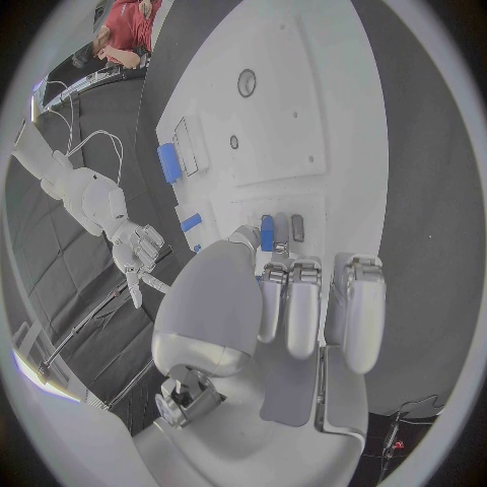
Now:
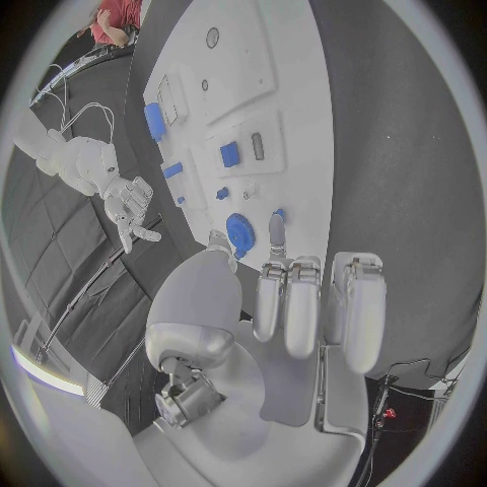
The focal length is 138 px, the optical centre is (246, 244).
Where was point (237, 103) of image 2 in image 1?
[277, 176]
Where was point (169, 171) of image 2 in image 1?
[186, 225]
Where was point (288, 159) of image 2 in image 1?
[328, 245]
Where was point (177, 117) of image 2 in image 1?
[197, 169]
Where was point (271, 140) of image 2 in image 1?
[314, 226]
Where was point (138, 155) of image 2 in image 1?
[149, 186]
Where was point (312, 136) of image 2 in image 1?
[358, 228]
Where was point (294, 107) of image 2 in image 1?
[343, 194]
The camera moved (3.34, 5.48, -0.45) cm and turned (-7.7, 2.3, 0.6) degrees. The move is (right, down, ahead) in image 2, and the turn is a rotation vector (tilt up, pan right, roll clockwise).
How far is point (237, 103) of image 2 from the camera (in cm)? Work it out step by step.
Same point in image 1: (277, 176)
Lens distortion: too large to triangulate
Depth by eye ≈ 12.2 cm
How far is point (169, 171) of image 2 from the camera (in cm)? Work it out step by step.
Same point in image 1: (186, 225)
Lens distortion: too large to triangulate
Depth by eye ≈ 22.6 cm
